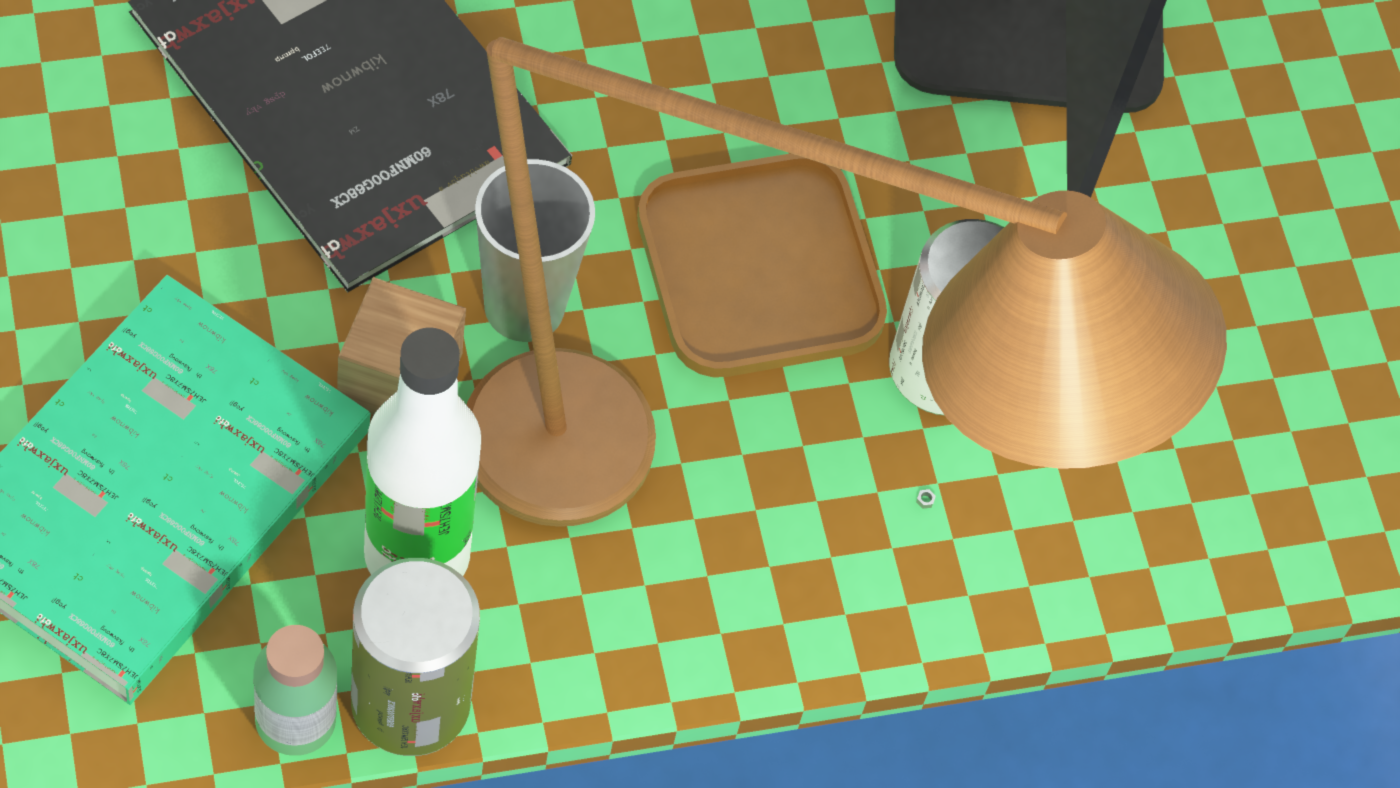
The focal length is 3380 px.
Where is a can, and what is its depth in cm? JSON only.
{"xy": [413, 656], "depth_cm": 175.0}
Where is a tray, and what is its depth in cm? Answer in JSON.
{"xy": [760, 265], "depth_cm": 202.3}
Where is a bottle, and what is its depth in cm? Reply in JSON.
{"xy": [422, 461], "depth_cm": 176.5}
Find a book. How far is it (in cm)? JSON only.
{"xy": [349, 115], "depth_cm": 203.4}
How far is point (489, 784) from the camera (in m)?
2.525
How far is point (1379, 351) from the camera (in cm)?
204.2
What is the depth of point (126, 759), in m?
1.836
